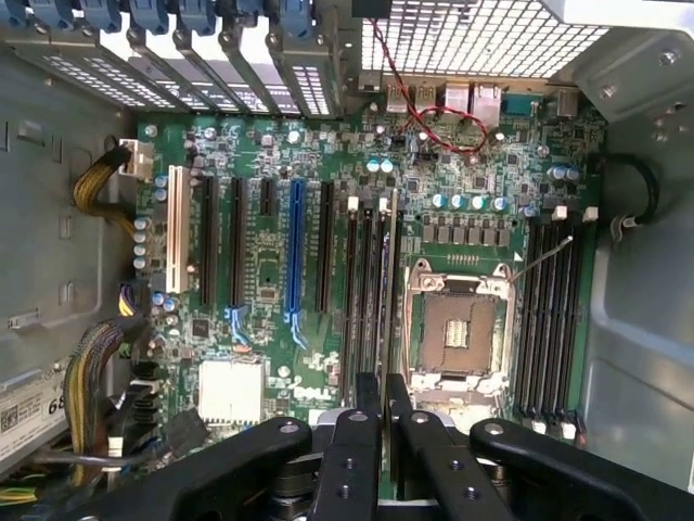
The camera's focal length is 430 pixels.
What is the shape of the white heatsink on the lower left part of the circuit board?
Roughly square
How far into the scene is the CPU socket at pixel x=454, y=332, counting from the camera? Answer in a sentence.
That's 0.300 m.
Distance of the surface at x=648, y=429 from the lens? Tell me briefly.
Somewhere near 0.233 m.
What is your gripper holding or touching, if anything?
A long, thin upright stick or module
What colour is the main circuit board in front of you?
Green
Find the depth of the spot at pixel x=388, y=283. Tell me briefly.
Roughly 0.296 m.
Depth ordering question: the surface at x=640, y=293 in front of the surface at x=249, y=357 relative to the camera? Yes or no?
Yes
